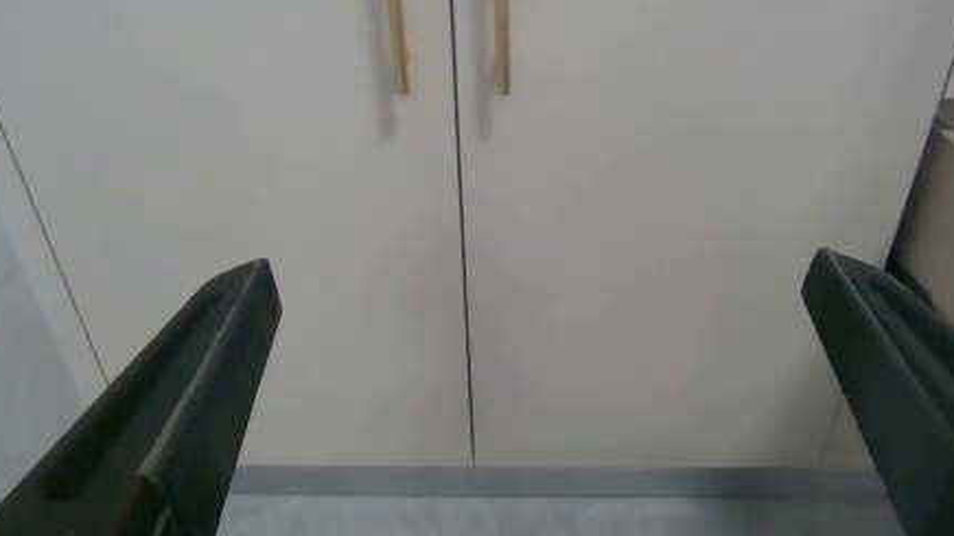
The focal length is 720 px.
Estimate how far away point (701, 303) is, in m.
0.725
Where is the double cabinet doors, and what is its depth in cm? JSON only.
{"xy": [451, 171], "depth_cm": 64.3}
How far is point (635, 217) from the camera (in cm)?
66.8
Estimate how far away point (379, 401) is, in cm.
81.1
